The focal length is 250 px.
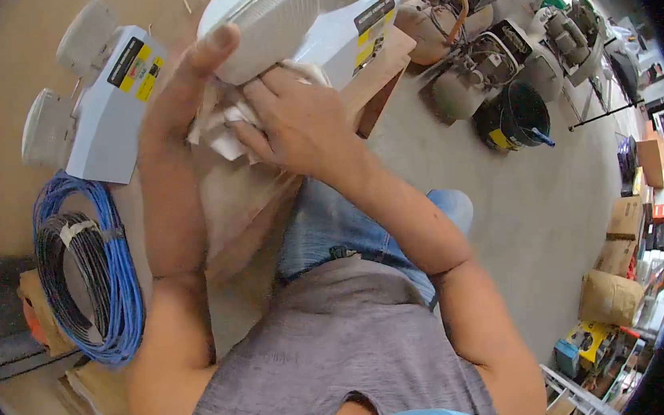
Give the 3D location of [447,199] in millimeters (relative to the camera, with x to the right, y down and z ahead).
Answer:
(309, -19, 606)

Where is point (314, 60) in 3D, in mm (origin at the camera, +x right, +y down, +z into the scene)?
(-17, -160, 234)

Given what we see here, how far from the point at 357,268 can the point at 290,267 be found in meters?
0.152

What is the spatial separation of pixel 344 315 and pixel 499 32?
101.1 centimetres

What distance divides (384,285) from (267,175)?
25.3 cm

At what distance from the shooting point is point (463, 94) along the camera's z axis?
2.759ft

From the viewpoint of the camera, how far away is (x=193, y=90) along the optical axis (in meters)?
0.137

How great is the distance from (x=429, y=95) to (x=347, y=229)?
0.807m

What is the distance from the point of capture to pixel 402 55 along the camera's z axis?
1.250ft

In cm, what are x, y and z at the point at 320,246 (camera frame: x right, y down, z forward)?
(-2.3, 7.9, 50.2)

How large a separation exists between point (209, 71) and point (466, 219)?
25.27 inches

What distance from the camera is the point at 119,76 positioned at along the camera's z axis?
234 millimetres

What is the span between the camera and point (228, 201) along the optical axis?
36.7cm

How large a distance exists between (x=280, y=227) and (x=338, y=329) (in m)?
0.282

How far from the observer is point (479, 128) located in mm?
925

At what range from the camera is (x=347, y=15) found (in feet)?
0.733

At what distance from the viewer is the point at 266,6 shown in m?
0.121

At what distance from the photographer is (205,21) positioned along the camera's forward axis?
117mm
